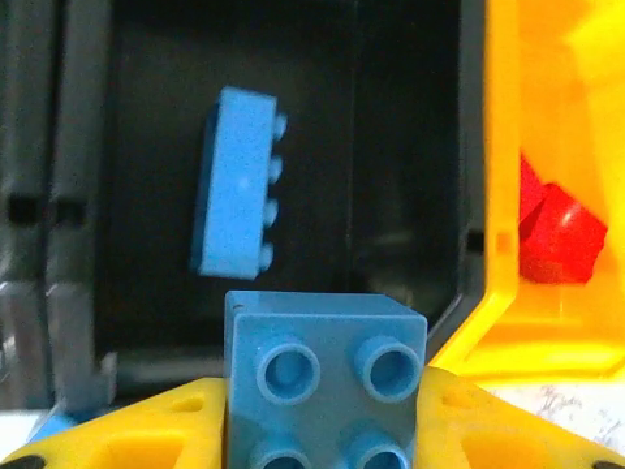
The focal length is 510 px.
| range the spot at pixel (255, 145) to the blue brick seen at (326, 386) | 11 centimetres. |
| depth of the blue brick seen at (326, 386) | 8 centimetres. |
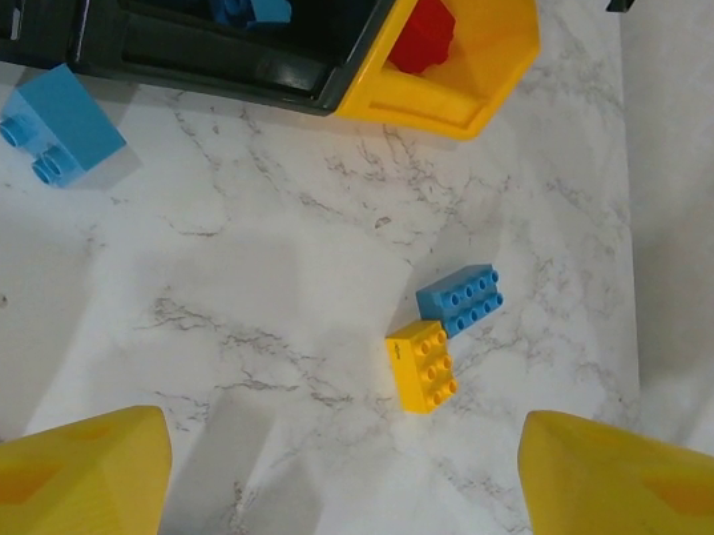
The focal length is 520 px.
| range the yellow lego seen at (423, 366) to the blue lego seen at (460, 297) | 5 centimetres. |
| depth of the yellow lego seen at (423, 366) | 31 centimetres. |
